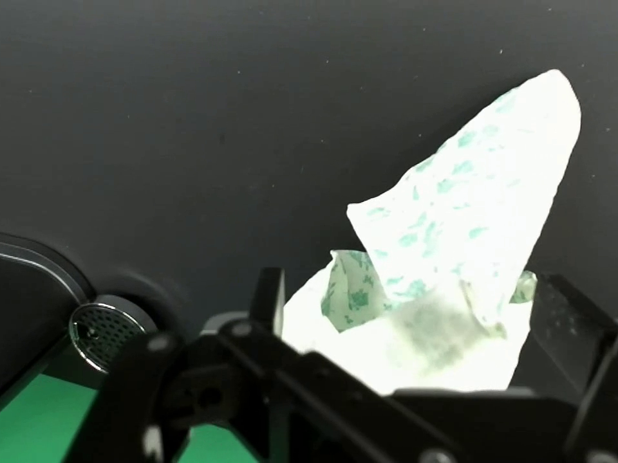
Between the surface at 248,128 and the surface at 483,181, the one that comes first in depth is the surface at 483,181.
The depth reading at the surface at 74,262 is 47.2 centimeters.
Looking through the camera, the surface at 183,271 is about 44.3 centimeters away.
